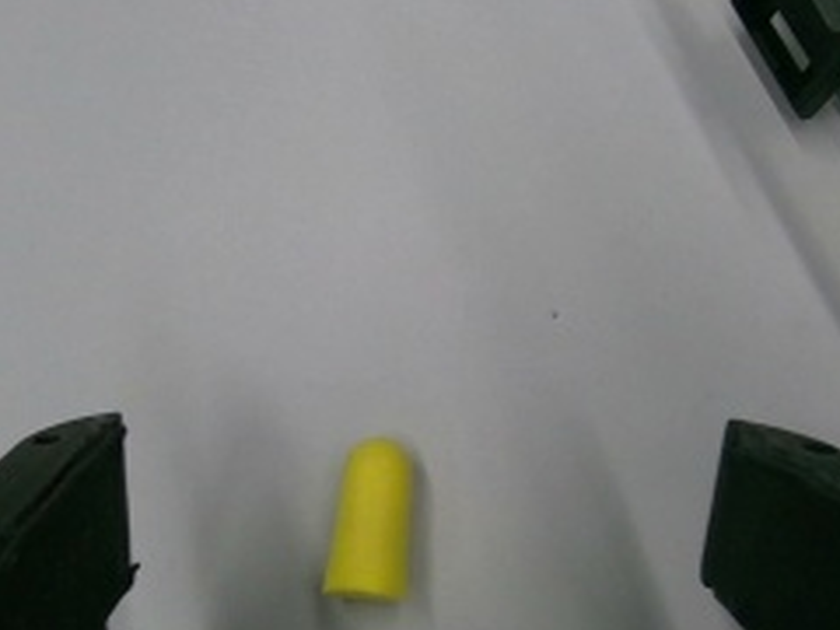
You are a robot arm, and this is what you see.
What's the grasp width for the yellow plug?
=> 11 millimetres
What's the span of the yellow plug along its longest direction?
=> 24 millimetres
